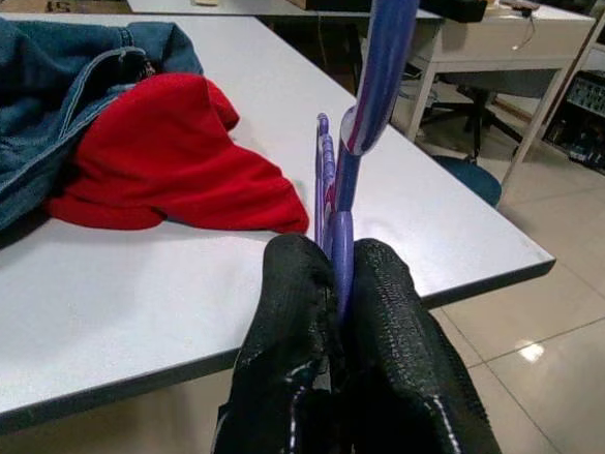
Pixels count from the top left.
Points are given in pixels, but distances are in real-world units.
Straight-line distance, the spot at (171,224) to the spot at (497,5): 113 cm.
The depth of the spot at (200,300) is 23 cm.
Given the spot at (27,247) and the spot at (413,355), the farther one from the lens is the spot at (27,247).
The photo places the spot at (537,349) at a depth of 103 cm.
